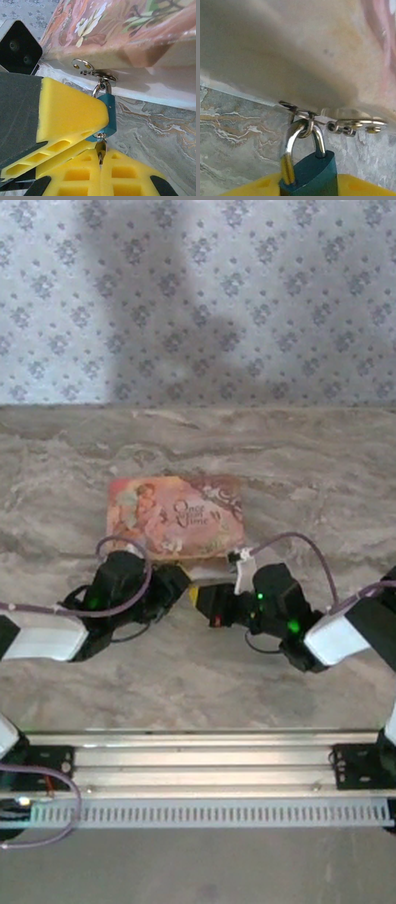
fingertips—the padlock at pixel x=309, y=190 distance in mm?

Around 17 mm to the padlock at pixel x=309, y=190.

